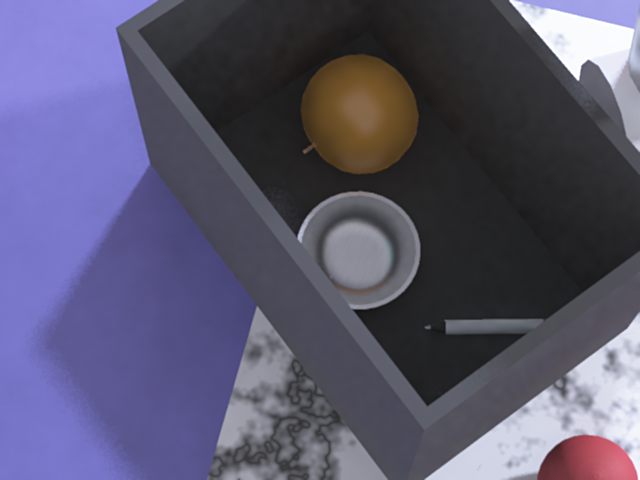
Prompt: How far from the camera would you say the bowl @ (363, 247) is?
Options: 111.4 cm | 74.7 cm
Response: 111.4 cm

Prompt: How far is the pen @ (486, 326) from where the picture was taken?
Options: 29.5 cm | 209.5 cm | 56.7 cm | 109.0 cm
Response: 109.0 cm

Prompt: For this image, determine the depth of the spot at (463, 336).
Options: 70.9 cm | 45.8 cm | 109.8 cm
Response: 109.8 cm

